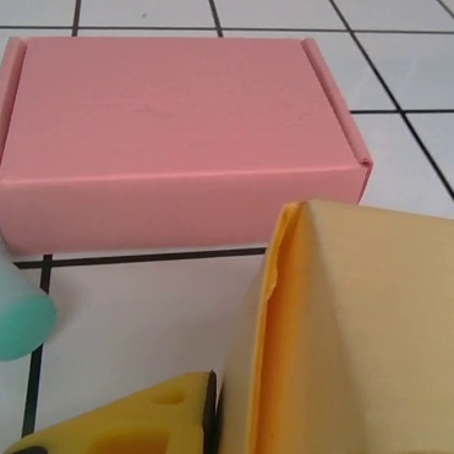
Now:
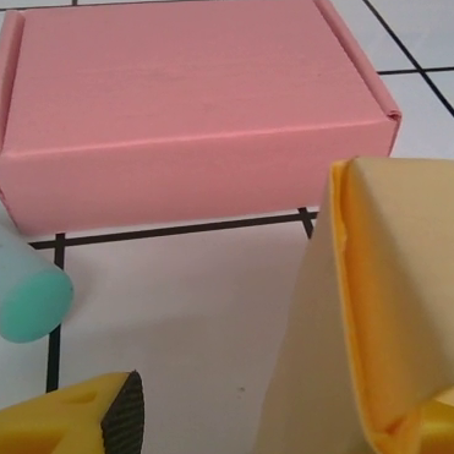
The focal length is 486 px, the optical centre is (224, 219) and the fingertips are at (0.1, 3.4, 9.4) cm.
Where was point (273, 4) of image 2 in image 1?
[263, 45]
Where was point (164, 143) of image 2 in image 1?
[150, 179]
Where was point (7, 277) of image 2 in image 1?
out of view
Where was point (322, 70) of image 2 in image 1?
[303, 114]
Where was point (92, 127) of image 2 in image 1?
[83, 160]
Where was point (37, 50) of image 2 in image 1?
[37, 79]
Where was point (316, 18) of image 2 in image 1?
[302, 63]
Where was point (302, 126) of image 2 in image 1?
[280, 170]
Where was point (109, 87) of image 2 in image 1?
[102, 120]
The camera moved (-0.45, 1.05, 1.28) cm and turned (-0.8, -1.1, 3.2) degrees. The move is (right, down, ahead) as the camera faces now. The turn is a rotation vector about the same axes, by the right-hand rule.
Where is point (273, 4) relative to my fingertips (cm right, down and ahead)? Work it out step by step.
Match in image 1: (263, 45)
Lens distortion: small
Without the rotation = (263, 45) rotated by (0.8, 1.1, -3.2) degrees = (263, 35)
Shift in y = 35 - 4 = 31 px
Pixels from centre = 35 - 219 = -184 px
Depth = (focal length * move down - pixels from centre * move ahead) / shift = (486 * 1.05 - (-184) * 1.28) / 31 = (510.3 - (-235.52)) / 31 = 745.82 / 31 = 24.1 cm
Right of the camera ≈ 2.5 cm
Down from the camera ≈ -10.8 cm
Offset = (right, down, depth) - fingertips = (2.5, -10.8, 24.1) - (0.1, 3.4, 9.4) = (2.4, -14.2, 14.7) cm
Between the fingers? no
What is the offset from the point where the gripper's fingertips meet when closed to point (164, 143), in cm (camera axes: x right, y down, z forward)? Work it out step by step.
Match in image 1: (150, 179)
Lens distortion: small
Without the rotation = (150, 179) rotated by (0.8, 1.1, -3.2) degrees = (157, 176)
Shift in y = 176 - 143 = 33 px
Pixels from centre = 176 - 219 = -43 px
Depth = (focal length * move down - pixels from centre * move ahead) / shift = (486 * 1.05 - (-43) * 1.28) / 33 = (510.3 - (-55.04)) / 33 = 565.34 / 33 = 17.1 cm
Right of the camera = (x - centre x) * depth / focal length = (164 - 224) * 17.1 / 486 = -2.1 cm
Down from the camera = (y - centre y) * depth / focal length = (143 - 219) * 17.1 / 486 = -2.7 cm
Offset = (right, down, depth) - fingertips = (-2.1, -2.7, 17.1) - (0.1, 3.4, 9.4) = (-2.2, -6.1, 7.7) cm
Between the fingers? no
